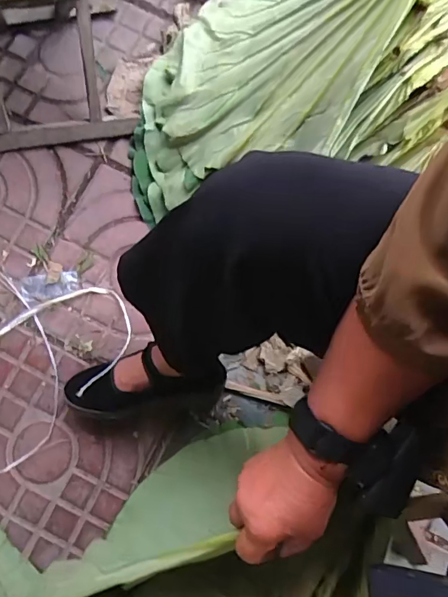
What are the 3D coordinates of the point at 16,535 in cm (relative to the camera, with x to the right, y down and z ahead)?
(-30.8, 35.0, 60.7)

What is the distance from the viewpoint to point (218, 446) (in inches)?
26.64

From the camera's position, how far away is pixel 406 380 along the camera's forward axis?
1.070ft

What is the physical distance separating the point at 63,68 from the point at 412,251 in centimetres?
75.5

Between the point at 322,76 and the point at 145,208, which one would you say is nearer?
the point at 322,76

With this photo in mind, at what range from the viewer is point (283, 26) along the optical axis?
2.134 ft

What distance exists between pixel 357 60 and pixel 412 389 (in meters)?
0.393

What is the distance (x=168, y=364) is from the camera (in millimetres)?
579

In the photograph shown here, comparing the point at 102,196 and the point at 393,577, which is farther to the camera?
the point at 102,196

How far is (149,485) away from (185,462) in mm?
64

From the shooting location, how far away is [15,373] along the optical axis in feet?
2.159

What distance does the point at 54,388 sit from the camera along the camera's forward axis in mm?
663

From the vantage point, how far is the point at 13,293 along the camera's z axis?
685 mm

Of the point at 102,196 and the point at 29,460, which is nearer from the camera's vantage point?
the point at 29,460

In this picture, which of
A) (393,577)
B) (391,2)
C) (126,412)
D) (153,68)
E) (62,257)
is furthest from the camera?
(153,68)

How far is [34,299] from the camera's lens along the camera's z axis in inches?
26.94

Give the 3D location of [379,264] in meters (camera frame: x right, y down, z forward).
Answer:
(0.095, -0.021, 0.305)

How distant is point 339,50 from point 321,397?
0.422 m

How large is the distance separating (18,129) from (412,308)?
727 millimetres

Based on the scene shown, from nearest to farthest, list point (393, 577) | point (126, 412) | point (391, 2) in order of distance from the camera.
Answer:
point (393, 577) < point (391, 2) < point (126, 412)

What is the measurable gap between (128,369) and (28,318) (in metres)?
0.192

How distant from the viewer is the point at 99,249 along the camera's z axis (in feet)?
2.390

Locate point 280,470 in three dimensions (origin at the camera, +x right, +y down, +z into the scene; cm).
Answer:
(4.4, 14.6, 38.5)
